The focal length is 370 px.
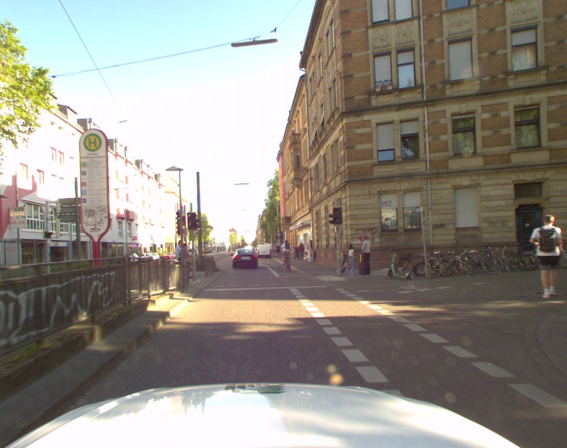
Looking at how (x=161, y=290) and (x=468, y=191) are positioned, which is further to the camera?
(x=468, y=191)

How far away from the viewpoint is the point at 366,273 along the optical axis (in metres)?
16.8

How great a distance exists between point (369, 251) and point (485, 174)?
7.44 meters

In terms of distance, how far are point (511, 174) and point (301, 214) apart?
814 inches

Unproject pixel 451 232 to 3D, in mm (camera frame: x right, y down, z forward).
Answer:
(8377, 506, 19392)

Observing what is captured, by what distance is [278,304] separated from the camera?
356 inches

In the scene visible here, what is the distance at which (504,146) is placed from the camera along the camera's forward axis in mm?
19149

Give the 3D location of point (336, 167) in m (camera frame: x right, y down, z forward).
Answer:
(3.11, -3.36, 23.10)

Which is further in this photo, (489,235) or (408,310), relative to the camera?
(489,235)

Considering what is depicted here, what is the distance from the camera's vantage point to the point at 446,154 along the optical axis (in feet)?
64.3

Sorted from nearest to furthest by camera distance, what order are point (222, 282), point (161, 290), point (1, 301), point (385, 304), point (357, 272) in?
point (1, 301) → point (385, 304) → point (161, 290) → point (222, 282) → point (357, 272)

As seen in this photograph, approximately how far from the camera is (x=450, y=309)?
808cm

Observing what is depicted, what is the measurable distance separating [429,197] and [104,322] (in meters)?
17.7

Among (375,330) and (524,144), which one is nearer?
(375,330)

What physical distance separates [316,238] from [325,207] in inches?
186

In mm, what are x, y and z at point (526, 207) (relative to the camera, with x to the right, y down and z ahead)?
(11826, -744, 19327)

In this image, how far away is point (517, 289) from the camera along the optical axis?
10660mm

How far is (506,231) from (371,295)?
1205 centimetres

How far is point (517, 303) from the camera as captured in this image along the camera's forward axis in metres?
8.52

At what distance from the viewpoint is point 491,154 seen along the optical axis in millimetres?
19223

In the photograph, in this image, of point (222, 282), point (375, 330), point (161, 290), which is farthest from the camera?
point (222, 282)

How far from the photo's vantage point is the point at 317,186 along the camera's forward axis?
96.9 feet

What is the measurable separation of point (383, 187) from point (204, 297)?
508 inches
